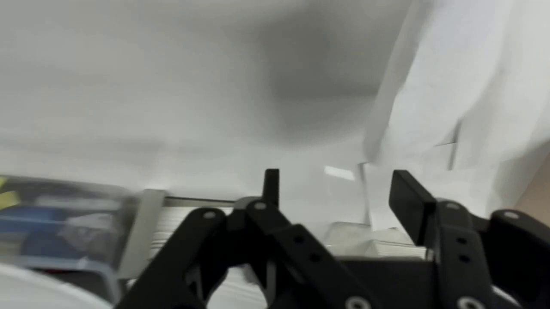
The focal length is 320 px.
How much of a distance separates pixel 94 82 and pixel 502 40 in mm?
354

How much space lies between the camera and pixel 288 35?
0.846ft

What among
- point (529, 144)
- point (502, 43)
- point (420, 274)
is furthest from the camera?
point (529, 144)

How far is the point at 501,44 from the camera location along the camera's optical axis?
0.272 meters

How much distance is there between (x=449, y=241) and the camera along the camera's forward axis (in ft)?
0.308

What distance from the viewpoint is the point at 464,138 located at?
336mm

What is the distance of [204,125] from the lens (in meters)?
0.312

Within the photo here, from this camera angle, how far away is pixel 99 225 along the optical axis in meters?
0.325

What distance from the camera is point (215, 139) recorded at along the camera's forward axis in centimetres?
32.4

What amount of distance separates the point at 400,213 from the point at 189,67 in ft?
0.680

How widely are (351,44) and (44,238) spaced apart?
0.335m

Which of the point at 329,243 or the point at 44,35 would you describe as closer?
the point at 44,35

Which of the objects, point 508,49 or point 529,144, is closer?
point 508,49

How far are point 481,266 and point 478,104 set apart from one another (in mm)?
279

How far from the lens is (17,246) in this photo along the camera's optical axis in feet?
0.954

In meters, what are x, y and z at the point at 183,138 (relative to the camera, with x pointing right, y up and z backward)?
(-0.096, 0.018, -0.322)

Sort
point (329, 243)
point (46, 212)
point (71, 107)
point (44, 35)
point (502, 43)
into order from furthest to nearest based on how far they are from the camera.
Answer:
point (329, 243)
point (46, 212)
point (71, 107)
point (502, 43)
point (44, 35)

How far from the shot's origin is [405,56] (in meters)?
0.275

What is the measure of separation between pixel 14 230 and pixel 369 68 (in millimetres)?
366

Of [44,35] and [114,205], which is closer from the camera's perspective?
[44,35]

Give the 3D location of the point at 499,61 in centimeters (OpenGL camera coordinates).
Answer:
(19.7, 8.5, -28.1)

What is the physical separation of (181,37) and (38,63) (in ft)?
0.403

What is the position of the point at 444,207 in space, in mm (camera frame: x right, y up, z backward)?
(65, -20, -123)
